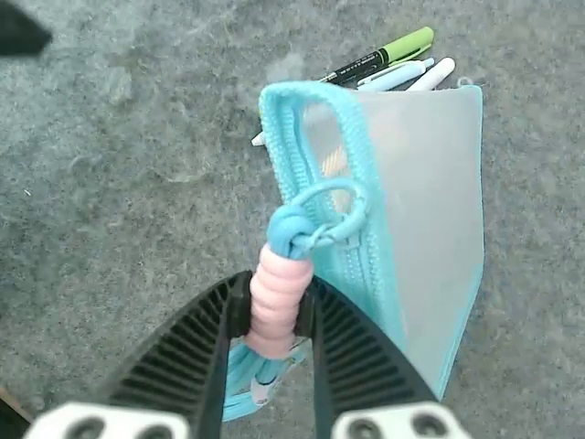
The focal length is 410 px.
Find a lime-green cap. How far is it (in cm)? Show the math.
Position in the image: (409, 46)
Edges: (405, 35), (415, 56)
Size in the image = √((415 - 405)² + (56 - 35)²) = 23 px
True size ≈ 1.6 cm
Distance = focal length × true size / size in the image = 410 × 1.6 / 23 = 28.5 cm
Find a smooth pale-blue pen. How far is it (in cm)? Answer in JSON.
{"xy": [397, 75], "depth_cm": 29.1}
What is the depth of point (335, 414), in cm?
8.0
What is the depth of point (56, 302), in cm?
25.4
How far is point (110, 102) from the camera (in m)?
0.27
